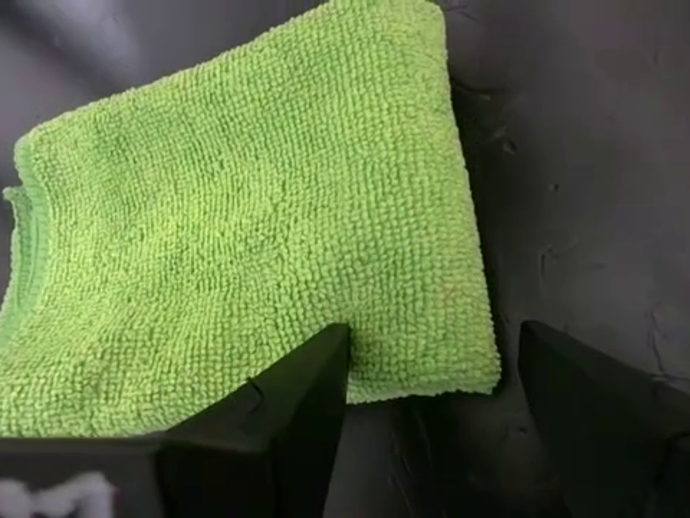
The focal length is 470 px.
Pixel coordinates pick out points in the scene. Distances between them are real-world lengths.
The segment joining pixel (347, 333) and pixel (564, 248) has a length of 2.1in.
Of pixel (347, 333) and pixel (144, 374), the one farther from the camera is pixel (144, 374).
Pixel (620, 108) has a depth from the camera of 4.1in.
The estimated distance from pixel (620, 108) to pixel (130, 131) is 5.3in.
